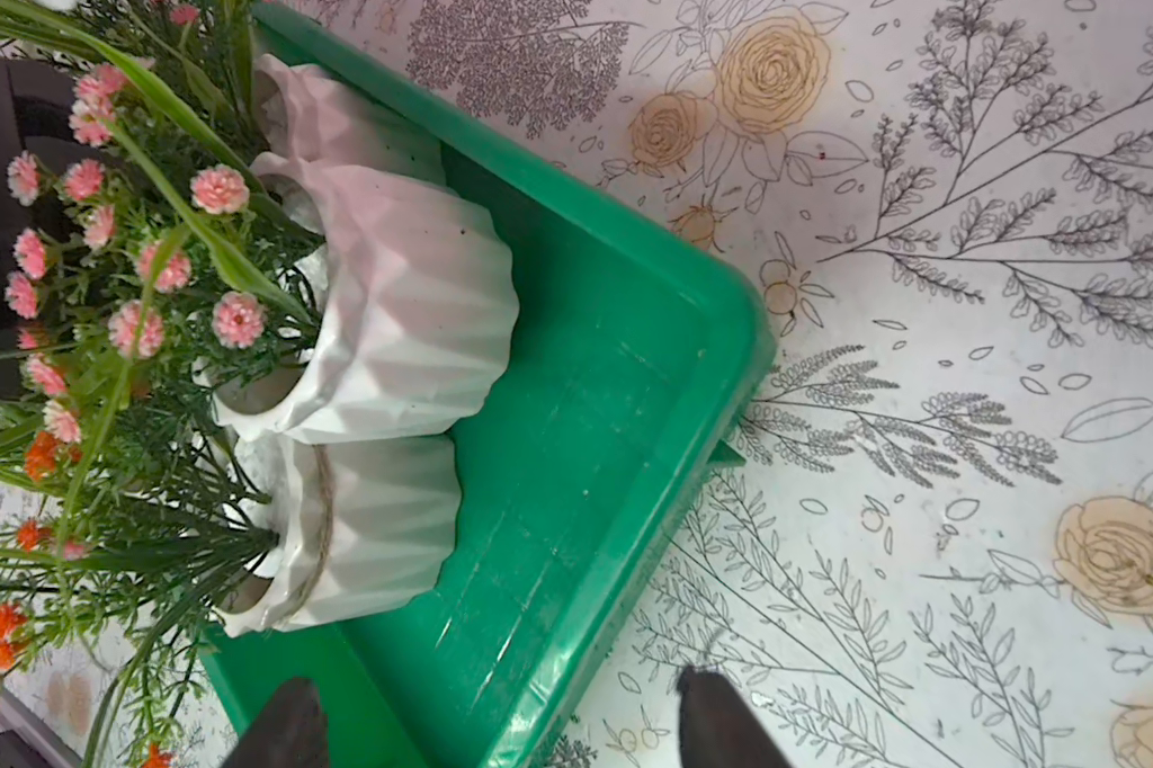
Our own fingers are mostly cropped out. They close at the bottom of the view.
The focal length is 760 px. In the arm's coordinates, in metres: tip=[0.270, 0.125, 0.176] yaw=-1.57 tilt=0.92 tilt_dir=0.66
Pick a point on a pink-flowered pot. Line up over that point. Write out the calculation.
Pink-flowered pot: pixel (399, 311)
Where the gripper would land: (861, 587)
Gap right in the image ≈ -0.096 m
Gap up in the image ≈ 0.072 m
Image right, in the arm's axes = (cos(yaw), sin(yaw)) = (cos(-1.57), sin(-1.57)) = (0.001, -1.000)
Image up, in the arm's axes = (-sin(yaw), cos(yaw)) = (1.000, 0.001)
Move = gap right · image right + gap up · image up = -0.096 · (0.001, -1.000) + 0.072 · (1.000, 0.001) = (0.072, 0.096) m
Goal = tip + move = (0.270, 0.125) + (0.072, 0.096) = (0.342, 0.221) m
Distance to move = √(0.072² + 0.096²) = 0.120 m
Lined up already (within 0.02 m)? 0.120 ≥ 0.02, so no
